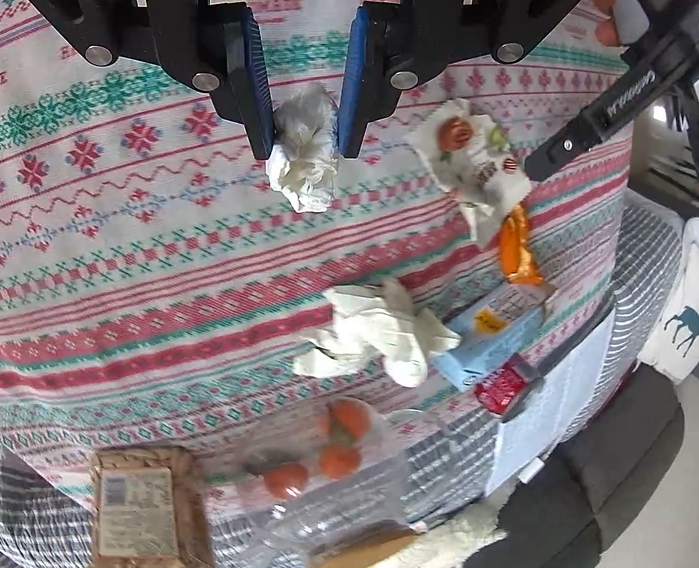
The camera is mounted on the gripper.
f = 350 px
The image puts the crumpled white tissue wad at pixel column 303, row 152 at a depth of 11.1 cm.
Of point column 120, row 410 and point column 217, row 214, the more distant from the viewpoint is point column 120, row 410.
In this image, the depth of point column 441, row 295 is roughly 26.3 cm.
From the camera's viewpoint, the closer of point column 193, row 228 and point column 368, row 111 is point column 368, row 111.
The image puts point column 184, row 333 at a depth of 18.5 cm.
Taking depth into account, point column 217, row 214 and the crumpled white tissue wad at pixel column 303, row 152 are 6.9 cm apart.
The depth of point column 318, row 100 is 11.4 cm.
